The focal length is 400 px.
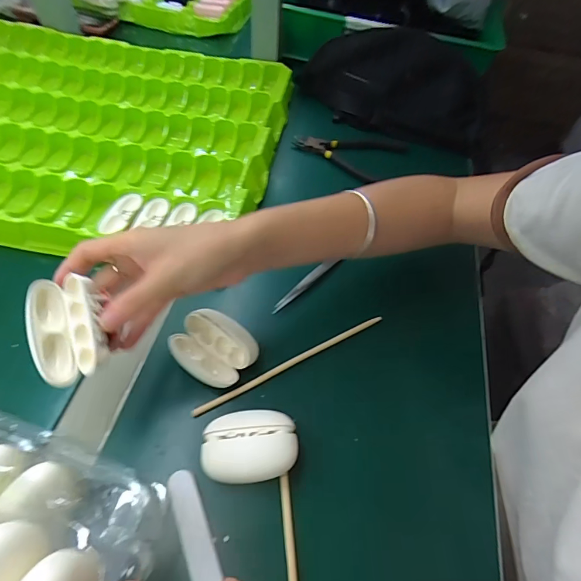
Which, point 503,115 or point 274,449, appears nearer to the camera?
point 274,449

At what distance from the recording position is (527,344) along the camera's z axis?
103.5cm

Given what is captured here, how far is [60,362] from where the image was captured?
0.834 ft

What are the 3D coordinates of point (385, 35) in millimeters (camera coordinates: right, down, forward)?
(128, -342, 530)

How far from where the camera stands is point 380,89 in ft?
1.805

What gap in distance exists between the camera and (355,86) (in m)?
0.564

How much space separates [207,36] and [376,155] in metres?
0.428

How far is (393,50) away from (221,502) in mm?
561

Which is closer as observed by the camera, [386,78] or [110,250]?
[110,250]

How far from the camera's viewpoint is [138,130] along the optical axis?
0.542 m

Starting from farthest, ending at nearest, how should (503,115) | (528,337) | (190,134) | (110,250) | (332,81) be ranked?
(503,115) → (528,337) → (332,81) → (190,134) → (110,250)

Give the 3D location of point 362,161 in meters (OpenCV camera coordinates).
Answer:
(0.098, -0.175, 0.537)

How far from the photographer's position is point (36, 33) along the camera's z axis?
2.006 feet

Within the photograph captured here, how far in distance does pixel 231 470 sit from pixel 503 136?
1797 millimetres

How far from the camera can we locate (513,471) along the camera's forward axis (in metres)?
0.296

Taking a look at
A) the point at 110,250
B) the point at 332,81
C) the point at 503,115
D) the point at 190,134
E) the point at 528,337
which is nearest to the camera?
the point at 110,250

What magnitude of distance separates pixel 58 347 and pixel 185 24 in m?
0.679

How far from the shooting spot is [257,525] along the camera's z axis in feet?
0.923

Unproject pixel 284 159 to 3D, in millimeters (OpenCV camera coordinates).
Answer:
(-8, -173, 519)

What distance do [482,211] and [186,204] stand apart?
291mm

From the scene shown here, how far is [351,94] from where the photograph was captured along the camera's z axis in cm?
57.1

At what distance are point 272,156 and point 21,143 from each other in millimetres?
317

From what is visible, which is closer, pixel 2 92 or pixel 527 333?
pixel 2 92
